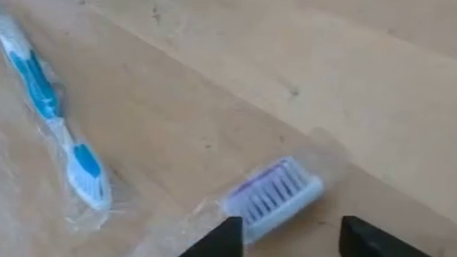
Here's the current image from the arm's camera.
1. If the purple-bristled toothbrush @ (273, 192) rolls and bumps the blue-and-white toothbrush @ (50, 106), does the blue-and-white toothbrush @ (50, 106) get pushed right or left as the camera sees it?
Left
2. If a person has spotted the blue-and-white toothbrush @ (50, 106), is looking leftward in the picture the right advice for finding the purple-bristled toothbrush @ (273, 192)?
No
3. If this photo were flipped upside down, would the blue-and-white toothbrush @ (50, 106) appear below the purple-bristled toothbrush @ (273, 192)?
Yes
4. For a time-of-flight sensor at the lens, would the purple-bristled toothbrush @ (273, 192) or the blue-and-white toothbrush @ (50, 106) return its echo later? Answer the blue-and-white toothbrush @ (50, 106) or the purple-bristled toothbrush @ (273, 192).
The blue-and-white toothbrush
